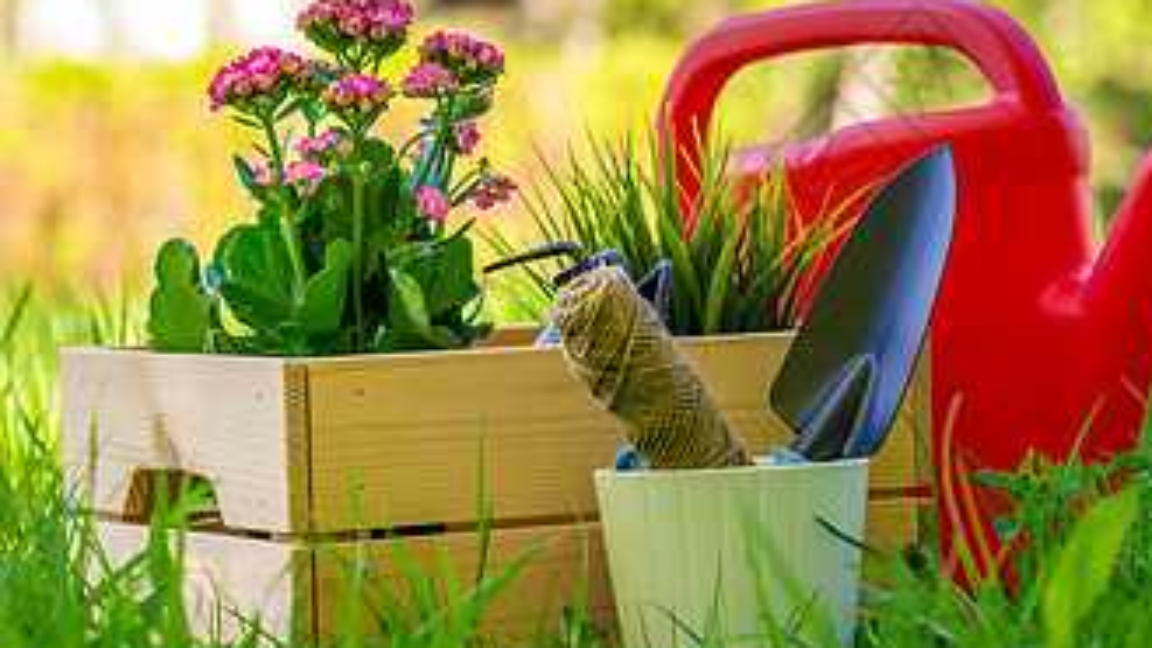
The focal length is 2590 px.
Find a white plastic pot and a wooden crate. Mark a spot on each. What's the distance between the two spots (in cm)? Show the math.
White plastic pot: at (733, 558), depth ≈ 115.7 cm
Wooden crate: at (397, 467), depth ≈ 121.5 cm
Gap in the image plane ≈ 16.2 cm
Depth gap = 121.5 - 115.7 = 5.8 cm
Straight-line distance = √(gap in the image plane² + depth gap²) = √(16.2² + 5.8²) = 17.2 cm
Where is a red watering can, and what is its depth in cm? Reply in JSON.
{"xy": [1027, 159], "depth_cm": 138.5}
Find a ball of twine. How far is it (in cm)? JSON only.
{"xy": [642, 376], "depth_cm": 116.4}
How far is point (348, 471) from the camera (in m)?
1.20
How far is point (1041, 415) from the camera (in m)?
1.37
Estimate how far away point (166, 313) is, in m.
1.30
